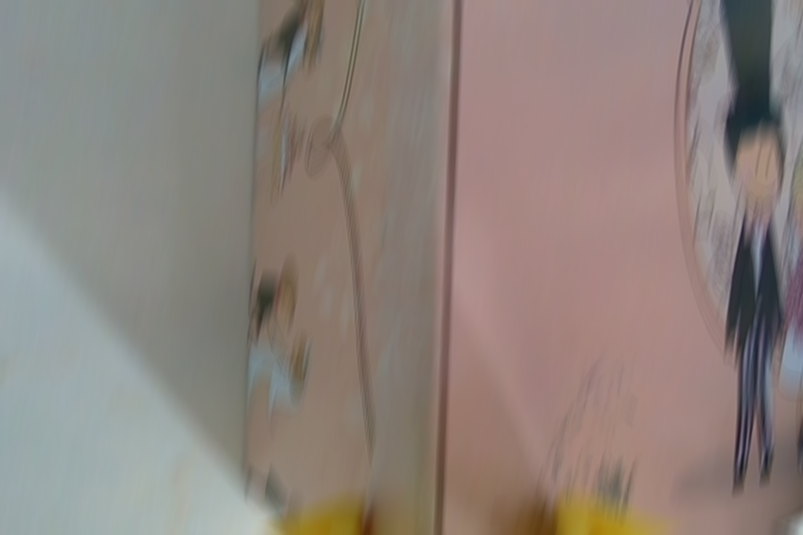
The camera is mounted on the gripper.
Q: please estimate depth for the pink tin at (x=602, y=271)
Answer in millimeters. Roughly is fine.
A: ~102 millimetres
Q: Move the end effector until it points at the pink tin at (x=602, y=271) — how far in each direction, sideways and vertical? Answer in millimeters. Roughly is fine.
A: right by 27 millimetres and up by 37 millimetres
